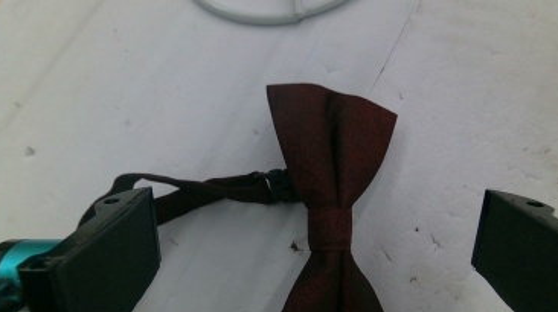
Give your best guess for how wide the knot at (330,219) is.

1.5 cm

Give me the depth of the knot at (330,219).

11.7 cm

